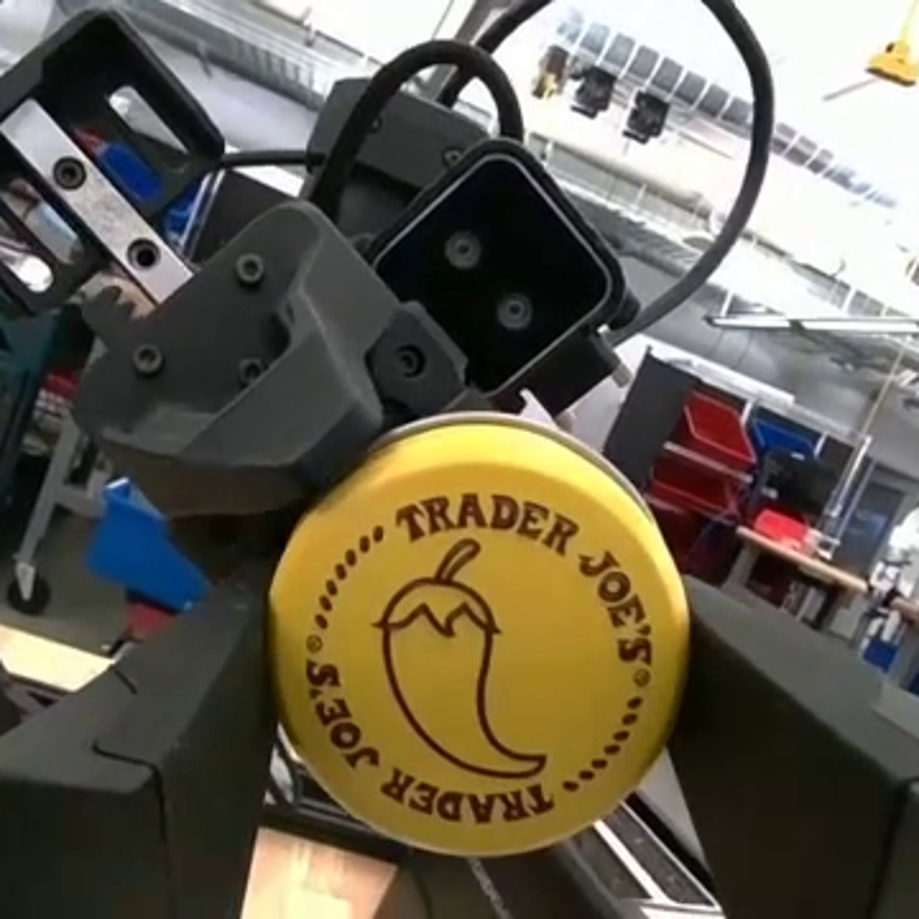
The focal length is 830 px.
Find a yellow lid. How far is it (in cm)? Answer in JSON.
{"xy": [481, 626], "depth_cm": 8.7}
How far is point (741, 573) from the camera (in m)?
4.05
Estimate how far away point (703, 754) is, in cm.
8.8
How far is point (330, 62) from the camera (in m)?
4.29
